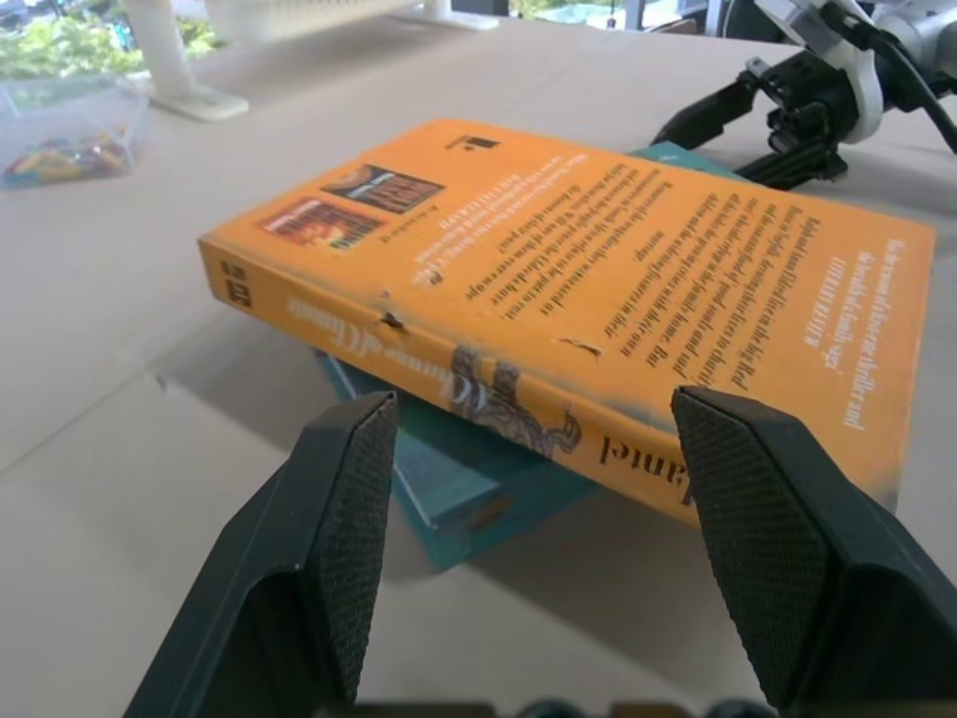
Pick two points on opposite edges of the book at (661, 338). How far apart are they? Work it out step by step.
Real size ≈ 23.2 cm
Edge pixels: (206, 235), (910, 395)
Size in the image = √((910 − 206)² + (395 − 235)²) = 722 px
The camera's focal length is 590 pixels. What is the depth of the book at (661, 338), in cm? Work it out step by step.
Distance = focal length × real size / size in the image = 590 × 23.2 / 722 = 19.0 cm
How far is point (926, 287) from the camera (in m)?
0.185
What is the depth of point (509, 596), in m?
0.183
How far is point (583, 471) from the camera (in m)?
0.157
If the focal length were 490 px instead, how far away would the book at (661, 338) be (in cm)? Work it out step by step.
Distance = focal length × real size / size in the image = 490 × 23.2 / 722 = 15.7 cm
